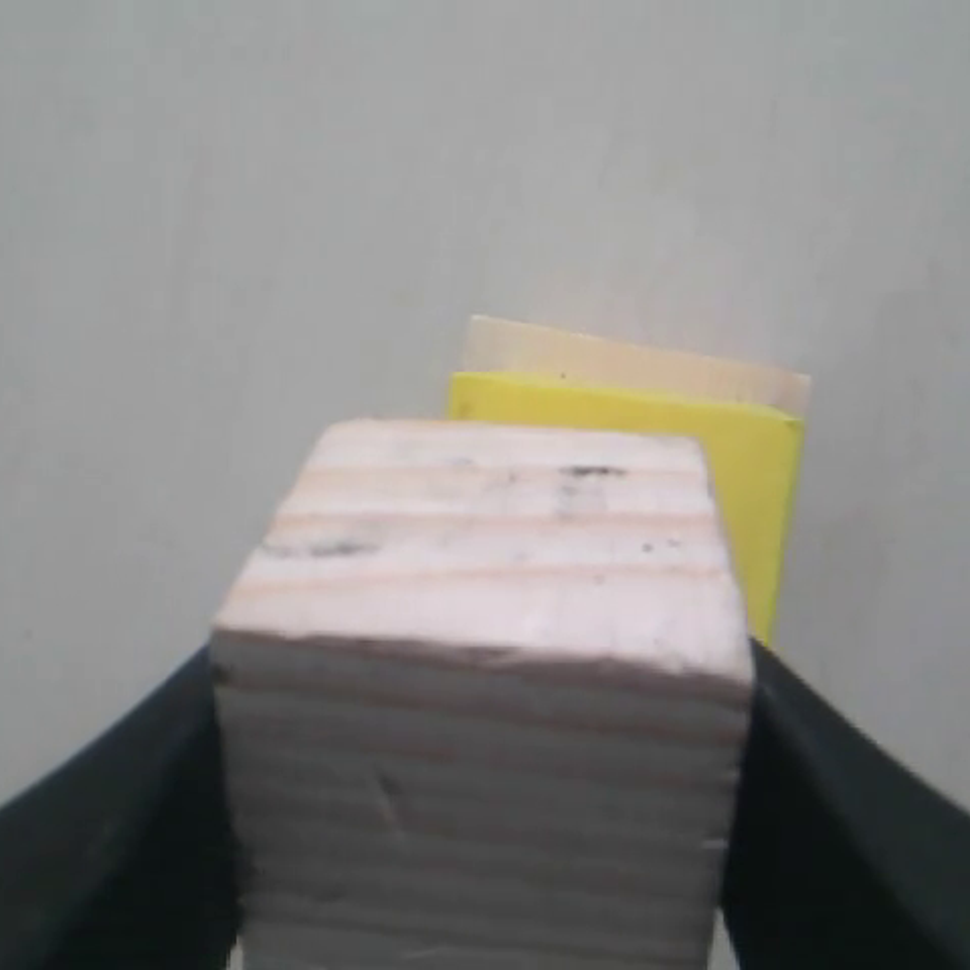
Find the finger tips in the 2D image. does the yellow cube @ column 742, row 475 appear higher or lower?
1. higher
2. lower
1

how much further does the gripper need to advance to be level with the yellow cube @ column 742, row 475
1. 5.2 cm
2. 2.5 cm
1

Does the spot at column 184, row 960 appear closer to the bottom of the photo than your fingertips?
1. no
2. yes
2

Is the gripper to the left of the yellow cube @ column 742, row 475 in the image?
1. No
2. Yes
2

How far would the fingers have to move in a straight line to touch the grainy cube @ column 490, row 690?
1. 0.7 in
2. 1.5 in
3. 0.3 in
2

